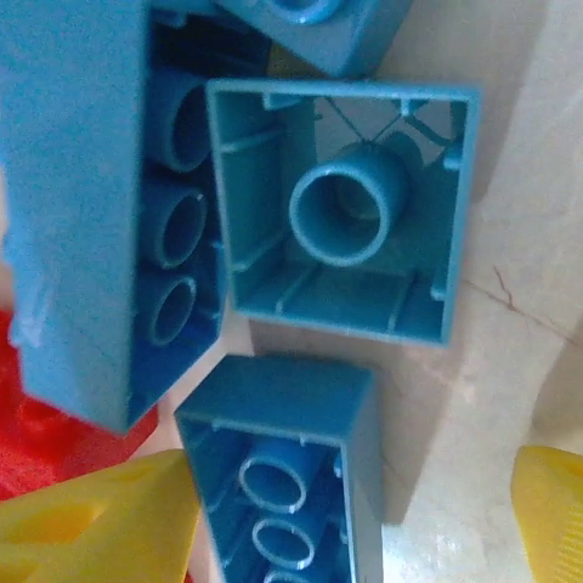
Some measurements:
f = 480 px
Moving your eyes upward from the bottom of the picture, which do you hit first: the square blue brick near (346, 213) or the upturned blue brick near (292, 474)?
The upturned blue brick

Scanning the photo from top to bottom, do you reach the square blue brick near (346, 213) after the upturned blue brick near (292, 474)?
No

